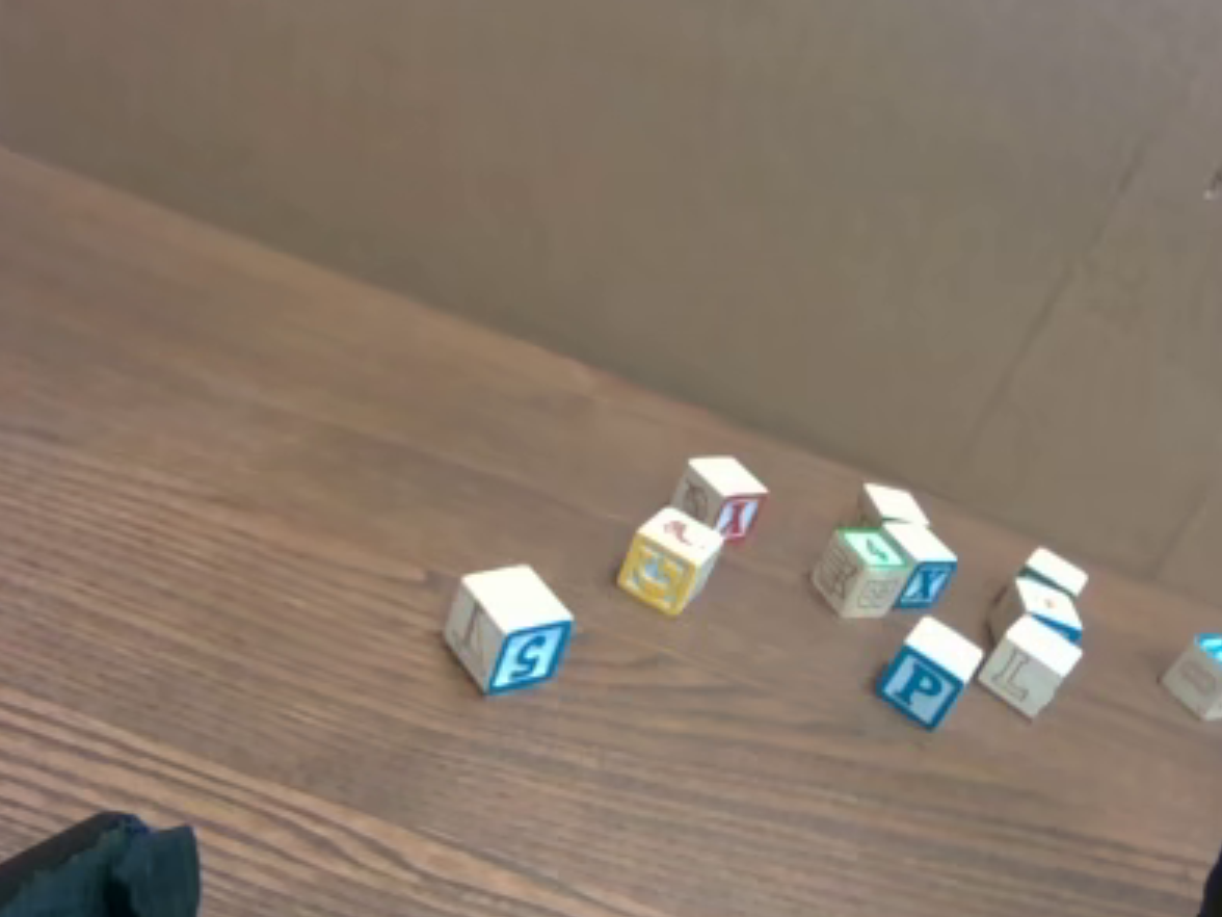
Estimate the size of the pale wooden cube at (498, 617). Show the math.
Actual size ≈ 4.7 cm
Edge pixels: (466, 577), (548, 679)
Apparent size = √((548 − 466)² + (679 − 577)²) = 131 px
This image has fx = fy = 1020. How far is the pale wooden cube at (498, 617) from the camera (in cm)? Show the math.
Depth = focal length × actual size / apparent size = 1020 × 4.7 / 131 = 36.6 cm
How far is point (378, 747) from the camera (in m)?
0.316
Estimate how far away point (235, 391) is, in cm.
45.8
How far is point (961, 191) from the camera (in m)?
0.559
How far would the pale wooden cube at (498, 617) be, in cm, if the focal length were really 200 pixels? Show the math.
Depth = focal length × actual size / apparent size = 200 × 4.7 / 131 = 7.2 cm
